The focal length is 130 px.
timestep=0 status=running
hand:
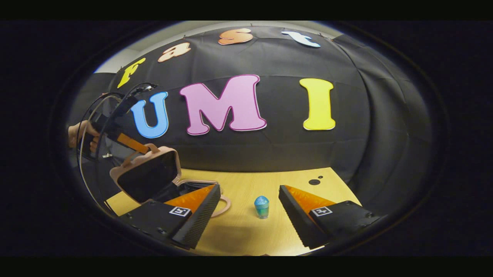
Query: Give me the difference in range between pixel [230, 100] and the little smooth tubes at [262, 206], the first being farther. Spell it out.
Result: twenty centimetres
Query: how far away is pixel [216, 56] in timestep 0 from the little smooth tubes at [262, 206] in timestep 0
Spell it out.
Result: sixty-nine centimetres
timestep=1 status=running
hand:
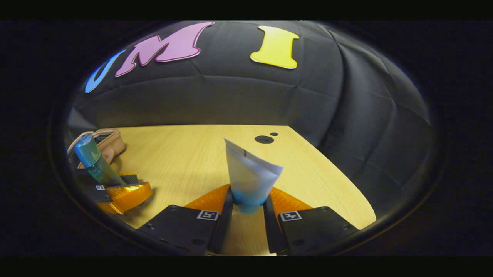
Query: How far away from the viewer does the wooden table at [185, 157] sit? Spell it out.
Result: twenty-six centimetres
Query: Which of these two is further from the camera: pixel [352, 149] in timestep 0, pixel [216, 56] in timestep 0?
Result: pixel [352, 149] in timestep 0
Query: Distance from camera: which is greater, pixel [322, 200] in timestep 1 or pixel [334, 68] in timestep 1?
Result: pixel [334, 68] in timestep 1
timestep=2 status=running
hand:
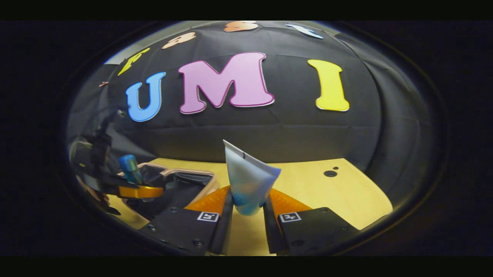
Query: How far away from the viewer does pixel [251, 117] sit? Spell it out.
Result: forty-four centimetres
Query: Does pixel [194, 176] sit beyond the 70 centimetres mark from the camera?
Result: no
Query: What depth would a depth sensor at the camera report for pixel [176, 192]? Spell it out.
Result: thirty-four centimetres
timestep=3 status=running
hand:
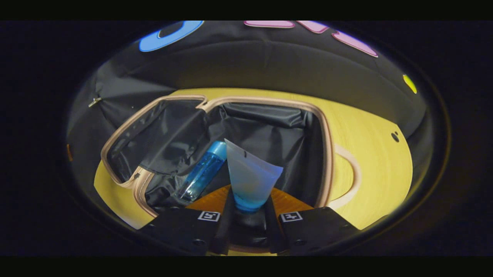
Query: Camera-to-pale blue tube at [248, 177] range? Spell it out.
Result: ten centimetres
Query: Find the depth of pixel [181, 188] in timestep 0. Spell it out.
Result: fifty centimetres
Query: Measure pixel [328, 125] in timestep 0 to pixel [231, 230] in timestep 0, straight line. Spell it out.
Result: sixty-two centimetres
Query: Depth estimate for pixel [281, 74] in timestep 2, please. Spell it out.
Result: thirty-six centimetres
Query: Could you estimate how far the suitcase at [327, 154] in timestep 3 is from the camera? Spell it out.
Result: thirteen centimetres
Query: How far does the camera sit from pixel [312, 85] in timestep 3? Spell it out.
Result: thirty centimetres
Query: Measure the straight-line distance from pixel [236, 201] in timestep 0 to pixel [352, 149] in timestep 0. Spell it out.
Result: sixty-seven centimetres
